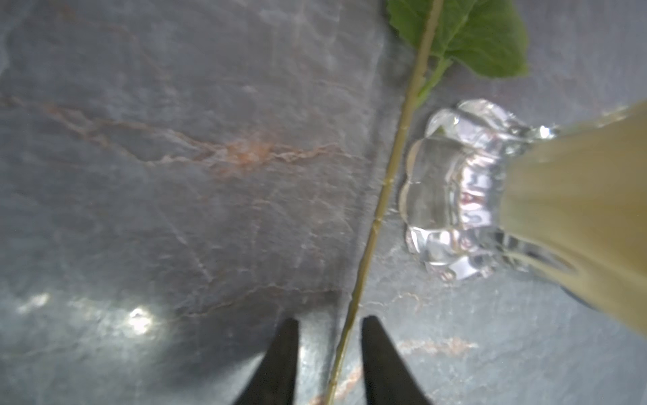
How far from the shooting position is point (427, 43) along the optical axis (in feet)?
0.30

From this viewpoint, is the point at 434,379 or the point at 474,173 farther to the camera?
the point at 434,379

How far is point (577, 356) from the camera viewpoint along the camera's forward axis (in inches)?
8.86

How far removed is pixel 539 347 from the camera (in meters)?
0.19

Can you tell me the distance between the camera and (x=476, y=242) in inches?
4.24

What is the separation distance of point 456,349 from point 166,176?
0.596 ft

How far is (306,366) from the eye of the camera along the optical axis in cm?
10.3

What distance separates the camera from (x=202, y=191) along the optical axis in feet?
0.26

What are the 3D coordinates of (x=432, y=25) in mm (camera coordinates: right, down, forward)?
(42, -64, 90)

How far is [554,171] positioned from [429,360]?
0.12 metres

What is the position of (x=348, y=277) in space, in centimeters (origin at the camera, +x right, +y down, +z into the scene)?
(1.1, 3.4, 10.6)

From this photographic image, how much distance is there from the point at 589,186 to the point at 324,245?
0.281ft

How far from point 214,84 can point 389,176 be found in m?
0.08

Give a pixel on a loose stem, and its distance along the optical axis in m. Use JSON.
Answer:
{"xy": [385, 182], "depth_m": 0.108}

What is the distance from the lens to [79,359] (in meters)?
0.07

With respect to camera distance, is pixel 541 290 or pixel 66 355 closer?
pixel 66 355

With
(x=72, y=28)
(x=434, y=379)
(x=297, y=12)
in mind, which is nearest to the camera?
(x=72, y=28)

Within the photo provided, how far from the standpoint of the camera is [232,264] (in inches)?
3.36
